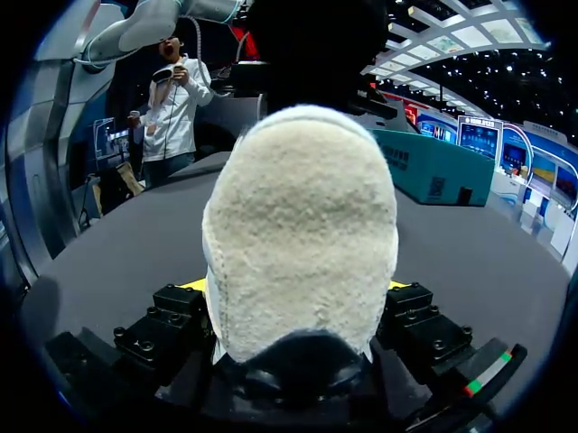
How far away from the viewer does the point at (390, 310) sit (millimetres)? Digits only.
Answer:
68
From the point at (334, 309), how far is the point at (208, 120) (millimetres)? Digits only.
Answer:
2727
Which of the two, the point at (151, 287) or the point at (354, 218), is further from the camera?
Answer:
point at (151, 287)
